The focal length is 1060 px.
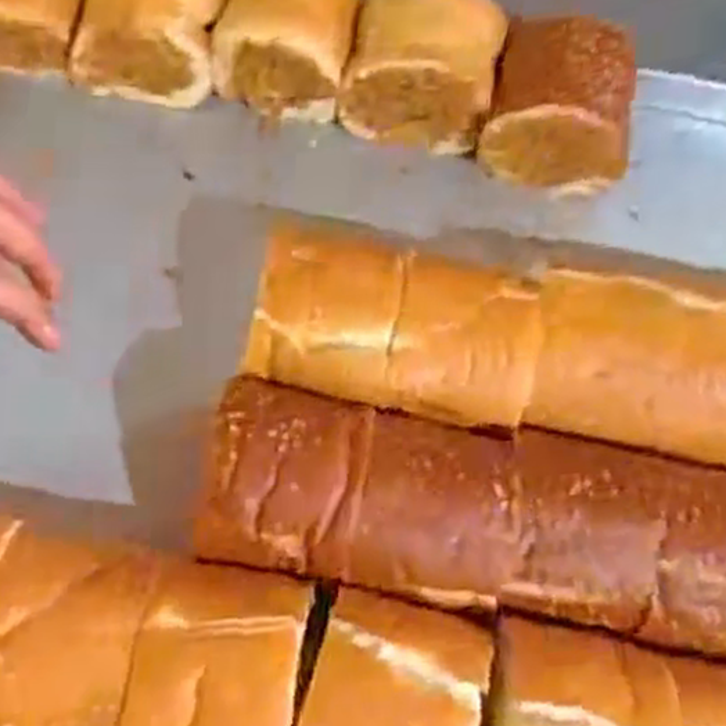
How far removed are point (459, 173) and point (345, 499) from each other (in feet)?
0.773

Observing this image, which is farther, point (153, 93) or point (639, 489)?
point (153, 93)

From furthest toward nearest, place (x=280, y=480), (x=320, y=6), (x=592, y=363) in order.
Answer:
(x=320, y=6) > (x=592, y=363) > (x=280, y=480)

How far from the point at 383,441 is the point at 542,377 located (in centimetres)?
9.0

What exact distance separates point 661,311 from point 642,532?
11.5 centimetres

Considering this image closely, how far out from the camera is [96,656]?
0.446 meters

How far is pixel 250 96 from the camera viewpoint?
0.621m

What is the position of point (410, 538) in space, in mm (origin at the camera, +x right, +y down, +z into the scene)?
(21, 78, 489)

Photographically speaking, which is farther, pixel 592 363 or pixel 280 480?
pixel 592 363

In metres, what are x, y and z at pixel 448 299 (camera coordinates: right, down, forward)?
(0.042, -0.032, 0.530)

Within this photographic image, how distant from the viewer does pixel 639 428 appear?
1.781ft

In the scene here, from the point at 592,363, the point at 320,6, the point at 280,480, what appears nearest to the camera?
the point at 280,480

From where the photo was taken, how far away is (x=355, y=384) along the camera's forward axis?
1.727 feet

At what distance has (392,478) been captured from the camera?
0.493 m

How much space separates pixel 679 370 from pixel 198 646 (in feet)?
0.886

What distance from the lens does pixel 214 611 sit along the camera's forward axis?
1.509ft

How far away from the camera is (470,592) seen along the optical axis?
1.629ft

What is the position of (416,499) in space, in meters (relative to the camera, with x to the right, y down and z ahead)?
(0.024, 0.061, 0.491)

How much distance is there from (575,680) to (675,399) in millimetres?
152

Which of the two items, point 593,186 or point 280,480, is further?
point 593,186

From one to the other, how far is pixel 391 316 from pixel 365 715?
0.184 m

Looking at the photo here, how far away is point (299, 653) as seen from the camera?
1.492 ft

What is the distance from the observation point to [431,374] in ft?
1.735
